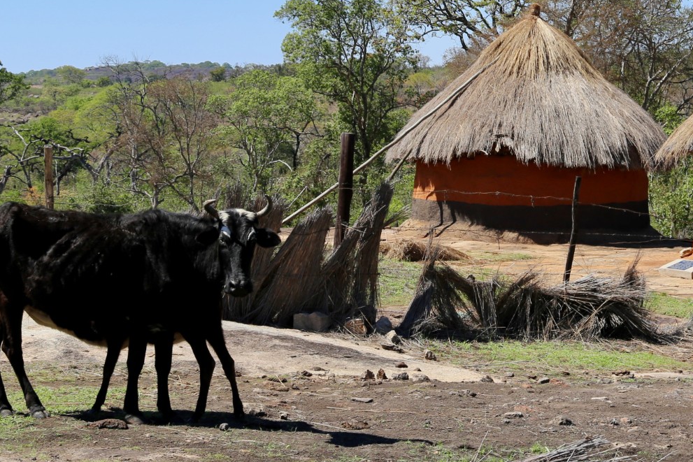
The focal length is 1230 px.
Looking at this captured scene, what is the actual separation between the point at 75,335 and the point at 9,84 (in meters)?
24.6

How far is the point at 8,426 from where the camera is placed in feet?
23.1

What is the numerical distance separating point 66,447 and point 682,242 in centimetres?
1847

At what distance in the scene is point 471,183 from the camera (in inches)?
902

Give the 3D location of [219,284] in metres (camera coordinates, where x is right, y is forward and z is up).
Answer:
(-0.74, 7.41, -0.32)

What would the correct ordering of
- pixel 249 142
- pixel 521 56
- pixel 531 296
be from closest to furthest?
1. pixel 531 296
2. pixel 521 56
3. pixel 249 142

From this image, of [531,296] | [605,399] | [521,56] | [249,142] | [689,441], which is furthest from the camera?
[249,142]

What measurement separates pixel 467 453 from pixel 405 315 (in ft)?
15.6

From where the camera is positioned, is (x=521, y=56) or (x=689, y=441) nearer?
(x=689, y=441)

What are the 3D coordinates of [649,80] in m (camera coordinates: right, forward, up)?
(7.91, 31.33, 3.95)

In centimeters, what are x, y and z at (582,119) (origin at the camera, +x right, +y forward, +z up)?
(431, 2210, 205)

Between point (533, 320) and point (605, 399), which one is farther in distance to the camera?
point (533, 320)

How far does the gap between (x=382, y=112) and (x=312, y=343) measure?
23710mm

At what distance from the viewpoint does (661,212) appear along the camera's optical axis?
26353 mm

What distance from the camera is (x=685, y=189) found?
2577 centimetres

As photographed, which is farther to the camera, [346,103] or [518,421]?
[346,103]

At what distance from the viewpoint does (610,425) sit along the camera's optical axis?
7451mm

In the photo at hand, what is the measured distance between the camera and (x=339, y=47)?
3221 centimetres

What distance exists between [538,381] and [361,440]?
267 cm

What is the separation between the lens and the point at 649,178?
25773mm

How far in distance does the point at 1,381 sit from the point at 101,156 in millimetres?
28001

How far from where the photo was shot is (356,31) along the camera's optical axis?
32.1 metres

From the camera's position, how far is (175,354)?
9.62 m
